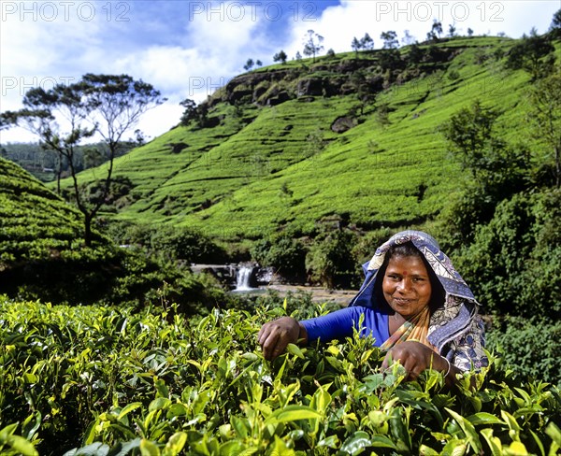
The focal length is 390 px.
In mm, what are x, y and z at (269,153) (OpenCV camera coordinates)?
(-1359, -9393, 49781)

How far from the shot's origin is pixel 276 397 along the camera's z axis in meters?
1.10

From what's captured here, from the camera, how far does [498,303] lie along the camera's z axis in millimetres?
9500

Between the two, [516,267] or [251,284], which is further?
[251,284]

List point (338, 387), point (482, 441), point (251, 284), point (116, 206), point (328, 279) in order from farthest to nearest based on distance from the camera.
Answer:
point (116, 206), point (251, 284), point (328, 279), point (338, 387), point (482, 441)

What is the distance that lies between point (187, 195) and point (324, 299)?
3297cm

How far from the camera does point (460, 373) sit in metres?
1.38

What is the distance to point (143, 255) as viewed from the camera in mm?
11891

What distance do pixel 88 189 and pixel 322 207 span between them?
37.4 metres

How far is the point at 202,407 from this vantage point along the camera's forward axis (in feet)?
3.53

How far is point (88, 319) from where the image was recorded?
2211 mm

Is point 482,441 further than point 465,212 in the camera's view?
No

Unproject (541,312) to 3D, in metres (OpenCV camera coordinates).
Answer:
(5.52, 1.79, 8.32)

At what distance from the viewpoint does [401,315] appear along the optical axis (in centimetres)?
203

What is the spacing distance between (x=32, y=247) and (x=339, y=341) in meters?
9.92

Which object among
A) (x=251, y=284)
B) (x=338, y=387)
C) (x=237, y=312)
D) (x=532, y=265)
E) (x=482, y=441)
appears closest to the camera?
(x=482, y=441)

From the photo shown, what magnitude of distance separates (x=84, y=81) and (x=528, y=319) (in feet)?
56.0

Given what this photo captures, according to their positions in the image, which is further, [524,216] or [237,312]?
[524,216]

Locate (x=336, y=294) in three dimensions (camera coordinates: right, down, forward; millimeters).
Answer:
(2097, 2520, 14852)

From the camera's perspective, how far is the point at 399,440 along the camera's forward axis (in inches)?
37.2

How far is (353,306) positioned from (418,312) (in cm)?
35

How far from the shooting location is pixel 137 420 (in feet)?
3.35

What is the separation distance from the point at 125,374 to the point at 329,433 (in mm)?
859
